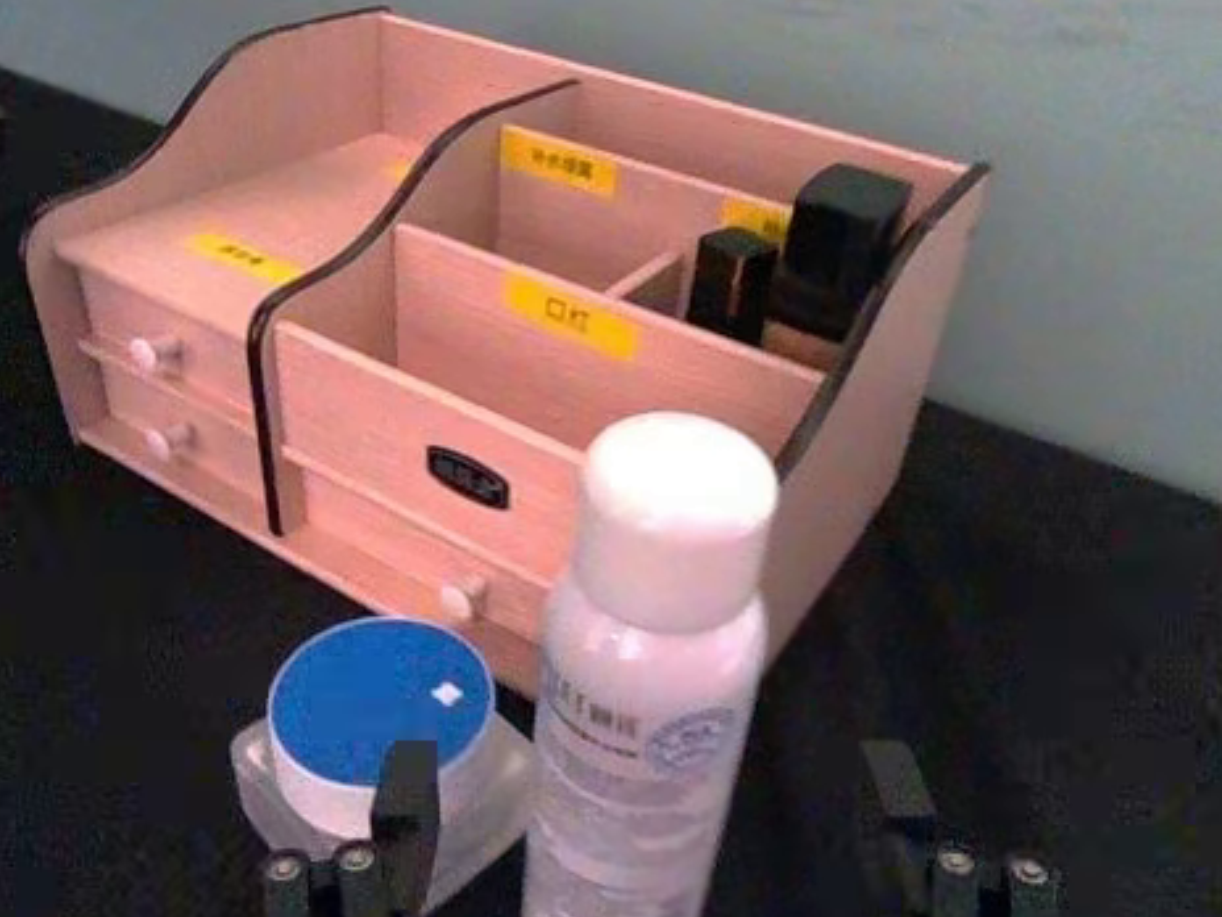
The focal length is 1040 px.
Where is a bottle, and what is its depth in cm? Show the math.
Pixel: (638, 712)
Opposite edges: (539, 693), (751, 709)
Span in pixels = √((751 − 539)² + (709 − 693)²) = 213 px
Actual span ≈ 4.2 cm
Depth = focal length × actual span / span in pixels = 1040 × 4.2 / 213 = 20.5 cm
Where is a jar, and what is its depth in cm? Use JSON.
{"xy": [375, 723], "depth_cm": 24.3}
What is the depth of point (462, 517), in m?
0.312
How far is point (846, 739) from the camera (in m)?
0.318
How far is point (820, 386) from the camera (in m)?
0.282
